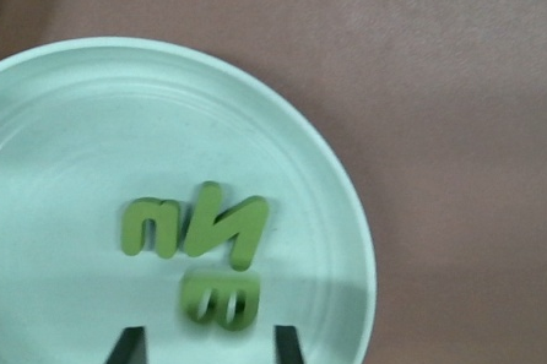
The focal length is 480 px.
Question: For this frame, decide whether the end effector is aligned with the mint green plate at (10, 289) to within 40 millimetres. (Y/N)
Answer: N

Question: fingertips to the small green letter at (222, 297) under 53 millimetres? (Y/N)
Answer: Y

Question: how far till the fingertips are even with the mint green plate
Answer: 52 millimetres

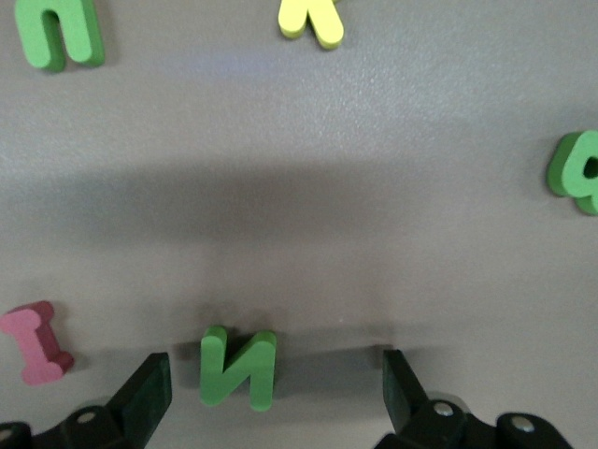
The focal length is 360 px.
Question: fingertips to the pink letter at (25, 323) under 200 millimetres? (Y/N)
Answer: Y

